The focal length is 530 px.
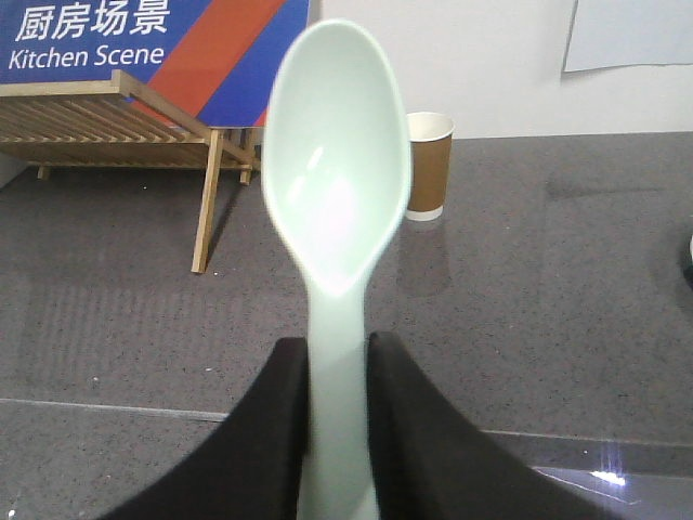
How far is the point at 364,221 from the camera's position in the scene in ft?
0.422

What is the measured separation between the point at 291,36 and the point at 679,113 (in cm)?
63.6

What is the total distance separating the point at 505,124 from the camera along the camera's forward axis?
92.5cm

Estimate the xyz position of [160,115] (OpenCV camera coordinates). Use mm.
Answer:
(-201, -143, 629)

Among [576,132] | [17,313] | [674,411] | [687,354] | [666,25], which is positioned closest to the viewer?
[674,411]

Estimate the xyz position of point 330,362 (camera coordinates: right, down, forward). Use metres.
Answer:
(0.000, 0.026, 0.110)

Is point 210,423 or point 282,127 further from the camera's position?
point 210,423

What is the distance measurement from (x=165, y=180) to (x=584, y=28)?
712 mm

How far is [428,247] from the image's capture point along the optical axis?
69.7cm

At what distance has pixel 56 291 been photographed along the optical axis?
2.322 ft

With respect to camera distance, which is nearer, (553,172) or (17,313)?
(17,313)

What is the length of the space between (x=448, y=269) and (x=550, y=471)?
9.70 inches

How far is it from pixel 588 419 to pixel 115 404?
17.63 inches

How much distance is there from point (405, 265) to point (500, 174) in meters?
0.267

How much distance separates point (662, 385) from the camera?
1.611ft

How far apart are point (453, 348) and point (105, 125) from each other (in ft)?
1.623

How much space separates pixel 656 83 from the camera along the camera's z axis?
2.785ft

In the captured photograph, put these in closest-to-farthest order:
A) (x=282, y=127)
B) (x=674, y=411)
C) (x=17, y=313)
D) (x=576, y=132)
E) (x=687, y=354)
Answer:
1. (x=282, y=127)
2. (x=674, y=411)
3. (x=687, y=354)
4. (x=17, y=313)
5. (x=576, y=132)

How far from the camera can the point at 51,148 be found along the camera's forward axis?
836 mm

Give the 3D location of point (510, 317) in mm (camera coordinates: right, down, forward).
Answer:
(192, 87, 579)

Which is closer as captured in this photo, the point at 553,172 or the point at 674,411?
the point at 674,411

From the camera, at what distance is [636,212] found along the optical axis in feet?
2.339

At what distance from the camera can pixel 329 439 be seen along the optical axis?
0.107 m
